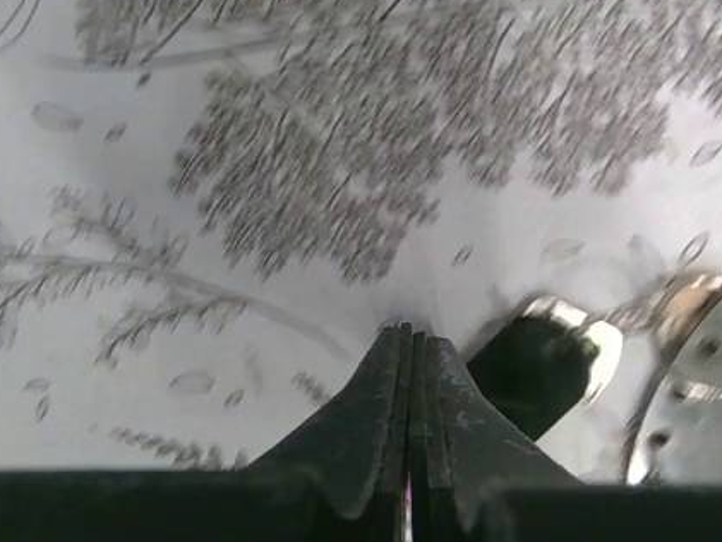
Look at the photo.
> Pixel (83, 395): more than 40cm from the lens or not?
No
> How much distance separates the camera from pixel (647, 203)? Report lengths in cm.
13.8
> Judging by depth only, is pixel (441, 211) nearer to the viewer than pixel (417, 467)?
No
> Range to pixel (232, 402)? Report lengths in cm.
16.1
